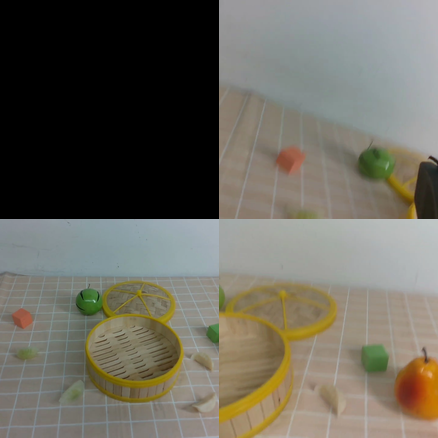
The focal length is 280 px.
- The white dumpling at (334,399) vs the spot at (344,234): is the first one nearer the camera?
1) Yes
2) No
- 1
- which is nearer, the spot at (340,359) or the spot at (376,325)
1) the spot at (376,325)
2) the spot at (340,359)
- 2
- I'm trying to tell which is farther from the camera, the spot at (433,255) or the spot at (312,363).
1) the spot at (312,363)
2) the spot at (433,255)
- 2
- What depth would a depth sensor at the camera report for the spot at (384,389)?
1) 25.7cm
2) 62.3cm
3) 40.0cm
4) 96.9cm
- 3
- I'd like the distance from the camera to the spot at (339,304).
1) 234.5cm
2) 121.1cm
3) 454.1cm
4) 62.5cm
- 4
